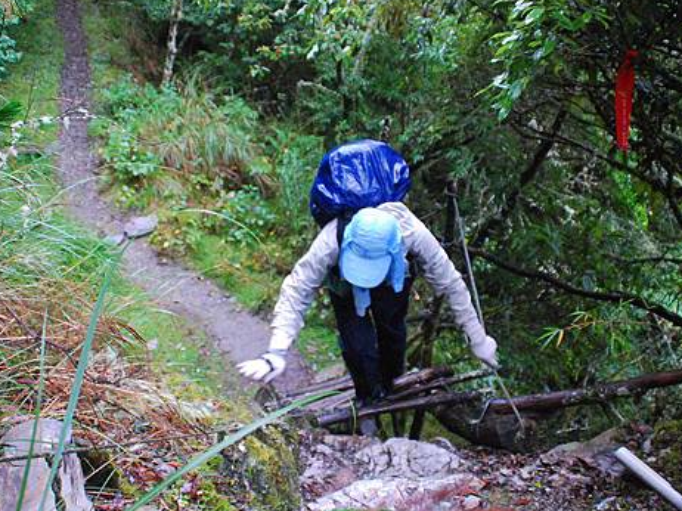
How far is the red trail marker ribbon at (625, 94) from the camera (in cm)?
231.4
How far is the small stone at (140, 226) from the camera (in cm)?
677.0
